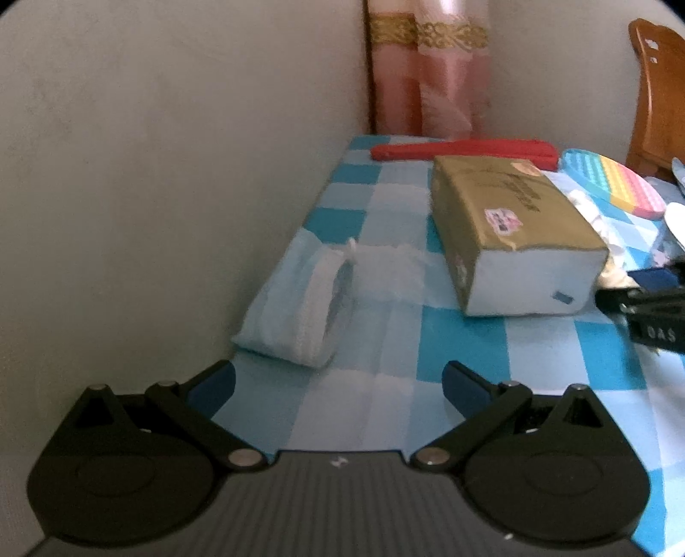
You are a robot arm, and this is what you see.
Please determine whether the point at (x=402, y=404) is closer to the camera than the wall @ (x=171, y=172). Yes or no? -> no
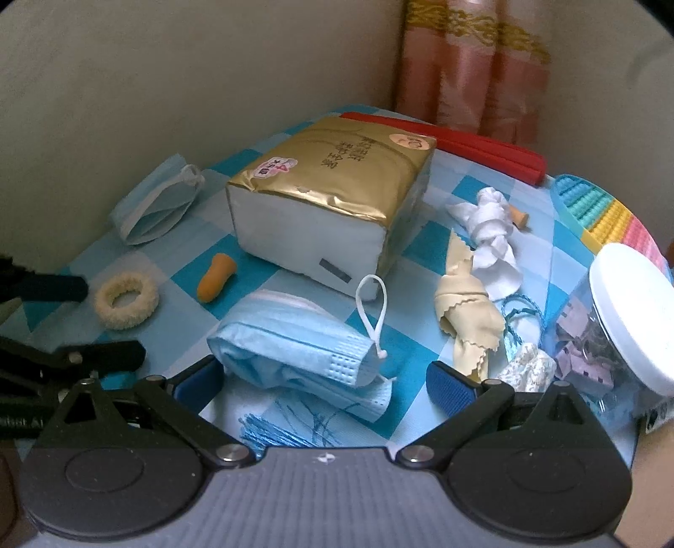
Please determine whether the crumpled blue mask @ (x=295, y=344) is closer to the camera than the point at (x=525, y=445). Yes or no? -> no
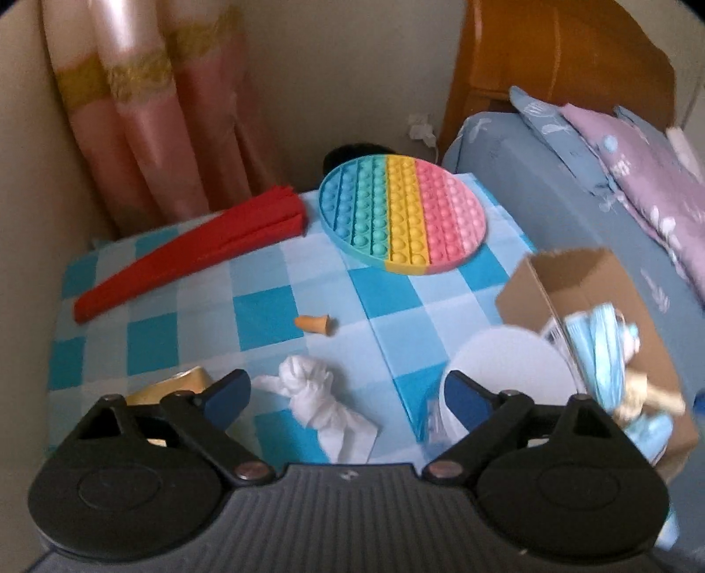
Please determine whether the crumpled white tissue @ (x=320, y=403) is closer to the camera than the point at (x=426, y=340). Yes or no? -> yes
